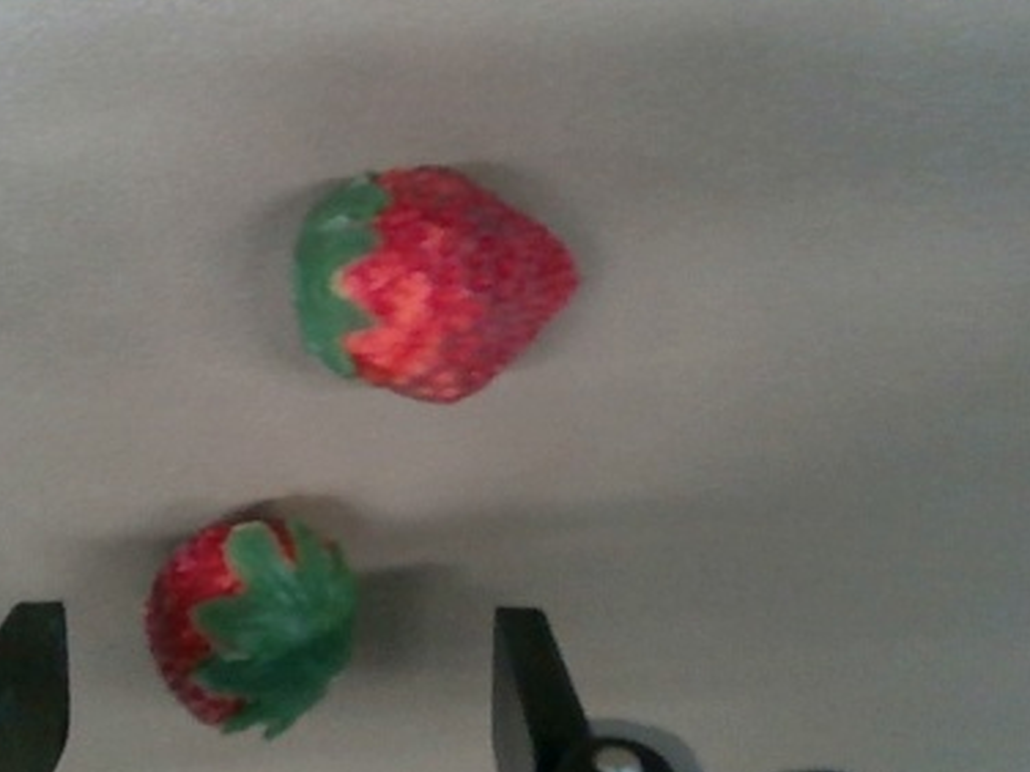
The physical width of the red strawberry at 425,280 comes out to 3.4 cm.
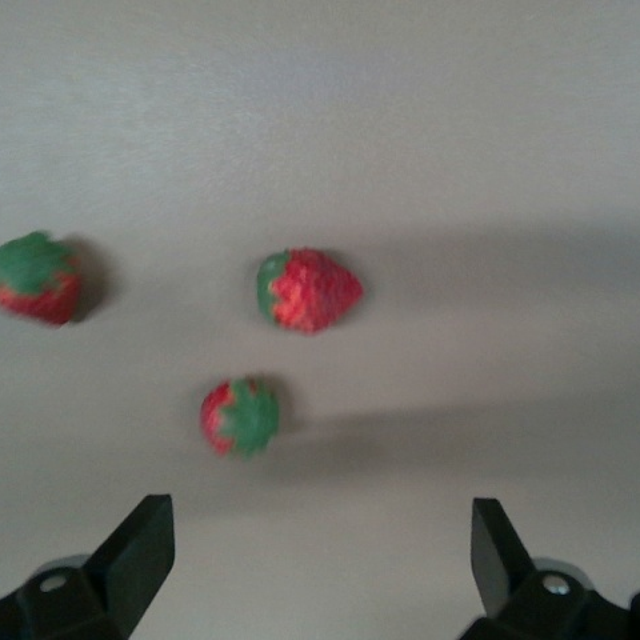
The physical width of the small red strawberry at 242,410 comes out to 3.0 cm.
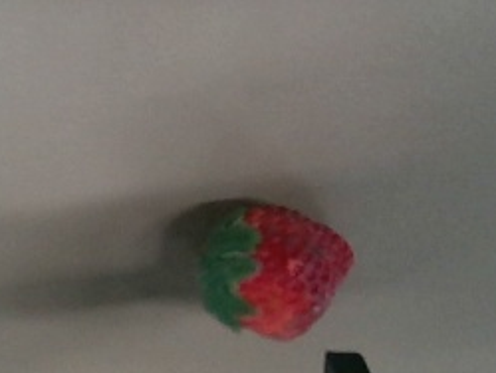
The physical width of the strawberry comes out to 3.1 cm.
